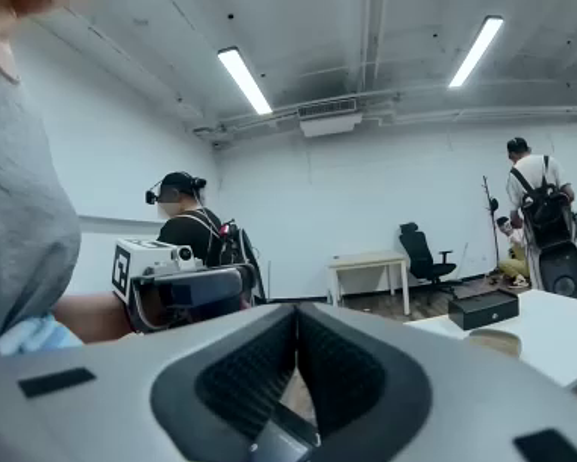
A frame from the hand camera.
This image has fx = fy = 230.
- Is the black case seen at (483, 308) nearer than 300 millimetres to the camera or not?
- No
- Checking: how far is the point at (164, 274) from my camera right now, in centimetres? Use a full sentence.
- The point at (164, 274) appears at a camera distance of 23.4 centimetres.
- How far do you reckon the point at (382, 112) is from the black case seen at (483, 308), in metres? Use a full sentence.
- The distance of the point at (382, 112) from the black case seen at (483, 308) is about 3.422 metres.
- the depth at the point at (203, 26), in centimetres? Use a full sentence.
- The camera sees the point at (203, 26) at a depth of 177.9 centimetres.
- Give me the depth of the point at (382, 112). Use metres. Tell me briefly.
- The depth of the point at (382, 112) is 3.182 metres.
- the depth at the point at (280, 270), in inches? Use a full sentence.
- The estimated depth of the point at (280, 270) from the camera is 162.2 inches.
